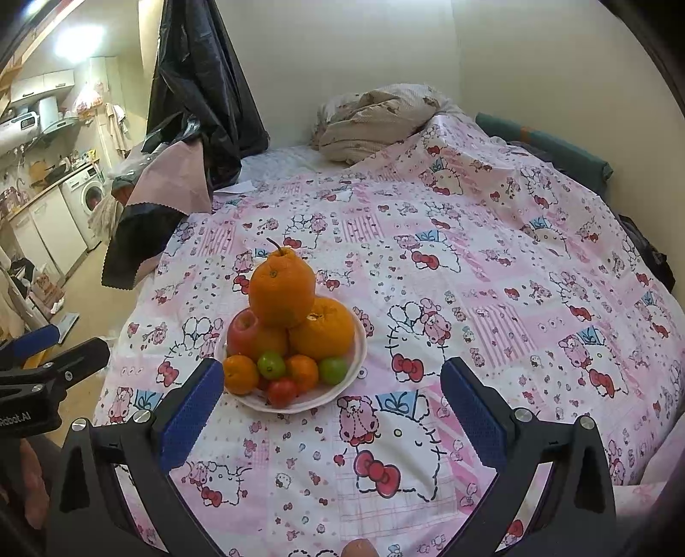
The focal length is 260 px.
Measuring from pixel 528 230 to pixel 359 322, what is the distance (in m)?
0.49

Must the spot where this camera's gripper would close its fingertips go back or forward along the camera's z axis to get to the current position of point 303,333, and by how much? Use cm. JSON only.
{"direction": "forward", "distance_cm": 16.9}

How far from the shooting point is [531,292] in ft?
1.17

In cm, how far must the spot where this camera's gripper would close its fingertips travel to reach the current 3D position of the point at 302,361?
17.1

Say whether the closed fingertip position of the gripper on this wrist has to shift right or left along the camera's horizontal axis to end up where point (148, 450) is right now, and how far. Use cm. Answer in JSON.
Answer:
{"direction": "left", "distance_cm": 5.4}

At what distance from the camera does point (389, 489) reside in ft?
0.64

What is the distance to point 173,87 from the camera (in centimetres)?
60.6

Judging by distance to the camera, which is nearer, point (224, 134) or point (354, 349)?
point (354, 349)

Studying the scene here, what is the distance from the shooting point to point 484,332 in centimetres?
31.8

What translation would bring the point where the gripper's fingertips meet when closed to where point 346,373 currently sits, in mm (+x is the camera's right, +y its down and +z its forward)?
(16, 64, 161)

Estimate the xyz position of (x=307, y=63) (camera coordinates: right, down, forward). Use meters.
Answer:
(-0.148, -1.331, 1.168)

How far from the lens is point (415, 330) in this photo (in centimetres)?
35.7

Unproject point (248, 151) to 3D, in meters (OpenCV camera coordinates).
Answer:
(-0.471, -0.752, 1.299)

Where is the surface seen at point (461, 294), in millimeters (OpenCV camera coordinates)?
(202, 14, 378)

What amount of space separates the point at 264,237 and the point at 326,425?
1.403 ft

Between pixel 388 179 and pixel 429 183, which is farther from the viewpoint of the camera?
pixel 388 179

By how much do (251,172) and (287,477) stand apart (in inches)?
43.79

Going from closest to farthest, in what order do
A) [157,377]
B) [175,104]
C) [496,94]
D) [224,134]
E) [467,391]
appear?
1. [467,391]
2. [157,377]
3. [224,134]
4. [175,104]
5. [496,94]

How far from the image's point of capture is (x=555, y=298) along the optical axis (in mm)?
331

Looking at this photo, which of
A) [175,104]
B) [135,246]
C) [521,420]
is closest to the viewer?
[521,420]

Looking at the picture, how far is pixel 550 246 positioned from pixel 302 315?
56.8 cm

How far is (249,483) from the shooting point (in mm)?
207

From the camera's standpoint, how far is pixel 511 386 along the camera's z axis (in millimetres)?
250

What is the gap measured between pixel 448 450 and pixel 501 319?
205 mm

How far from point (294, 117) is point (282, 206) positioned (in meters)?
1.07

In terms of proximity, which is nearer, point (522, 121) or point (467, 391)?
point (467, 391)

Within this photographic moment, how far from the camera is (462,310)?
35.4 cm
